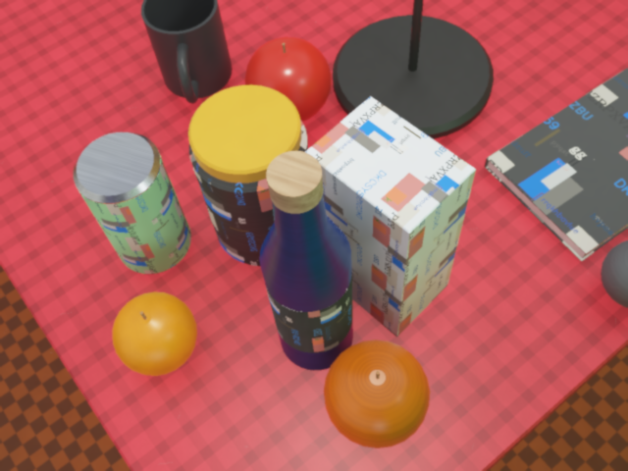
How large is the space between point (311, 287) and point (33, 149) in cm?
39.0

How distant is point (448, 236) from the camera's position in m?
0.505

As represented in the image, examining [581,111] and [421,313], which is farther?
[581,111]

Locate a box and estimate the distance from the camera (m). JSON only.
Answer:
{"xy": [393, 209], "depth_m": 0.440}

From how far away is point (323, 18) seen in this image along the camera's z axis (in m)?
0.765

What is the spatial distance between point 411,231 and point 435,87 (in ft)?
0.961

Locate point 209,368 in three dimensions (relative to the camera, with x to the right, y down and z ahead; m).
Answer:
(-0.084, 0.107, 0.574)

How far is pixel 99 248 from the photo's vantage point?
25.03 inches

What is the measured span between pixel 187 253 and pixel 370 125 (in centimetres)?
23.2

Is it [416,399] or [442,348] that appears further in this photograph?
[442,348]

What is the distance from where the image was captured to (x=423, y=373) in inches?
20.00

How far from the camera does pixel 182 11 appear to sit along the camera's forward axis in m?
0.706

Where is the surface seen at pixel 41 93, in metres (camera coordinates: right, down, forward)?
(-0.280, -0.146, 0.733)

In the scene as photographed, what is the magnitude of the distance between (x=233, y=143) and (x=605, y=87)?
1.256ft

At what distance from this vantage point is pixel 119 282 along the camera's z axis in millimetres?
618

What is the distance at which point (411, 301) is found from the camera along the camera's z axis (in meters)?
0.541

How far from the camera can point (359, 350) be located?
0.507 metres

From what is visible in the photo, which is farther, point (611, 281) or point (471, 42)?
point (471, 42)

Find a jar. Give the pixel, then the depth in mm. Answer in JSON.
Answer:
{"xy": [241, 161], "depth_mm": 501}
